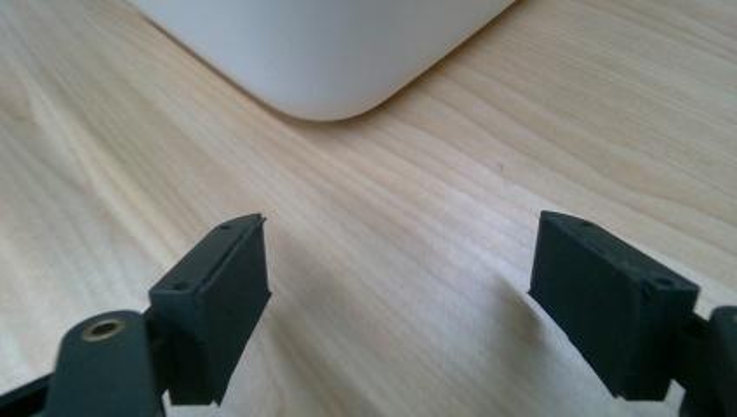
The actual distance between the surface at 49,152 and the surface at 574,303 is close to 18.0 centimeters.
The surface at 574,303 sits 7.7 centimeters from the camera.
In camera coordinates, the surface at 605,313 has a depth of 6.8 centimeters.
